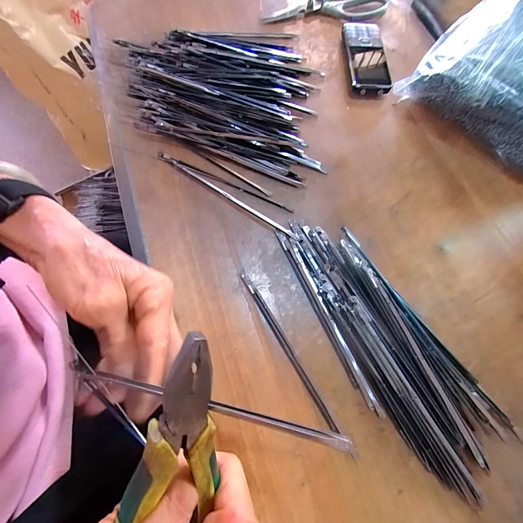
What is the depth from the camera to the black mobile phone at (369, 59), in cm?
36.8
